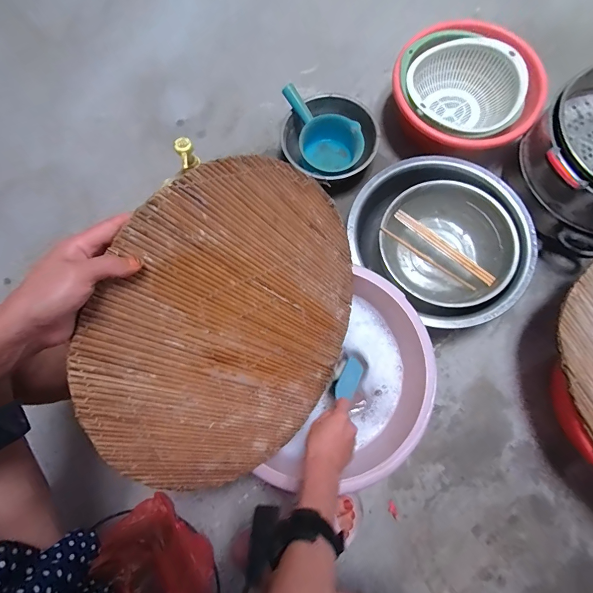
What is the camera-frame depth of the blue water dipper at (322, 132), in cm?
79.1
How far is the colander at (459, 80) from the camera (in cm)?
78.9
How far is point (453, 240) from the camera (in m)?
0.68
